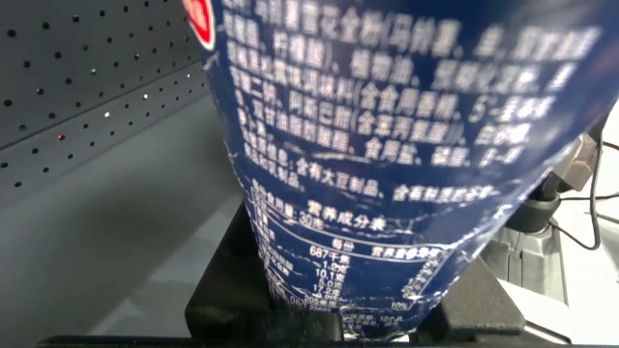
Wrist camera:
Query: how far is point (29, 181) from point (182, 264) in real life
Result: 0.168 m
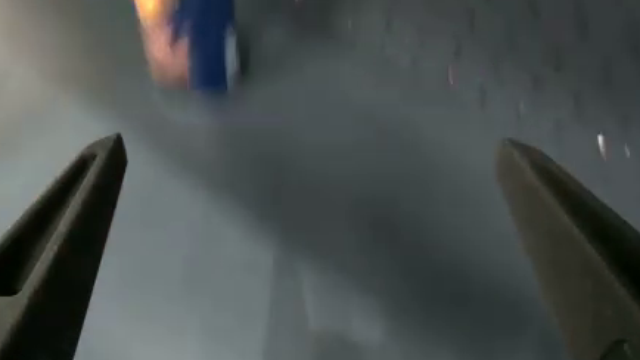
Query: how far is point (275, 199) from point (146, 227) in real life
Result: 0.081 m
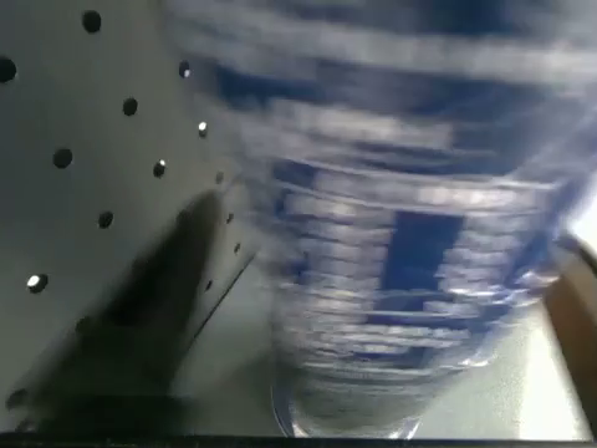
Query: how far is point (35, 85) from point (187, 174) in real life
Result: 0.063 m
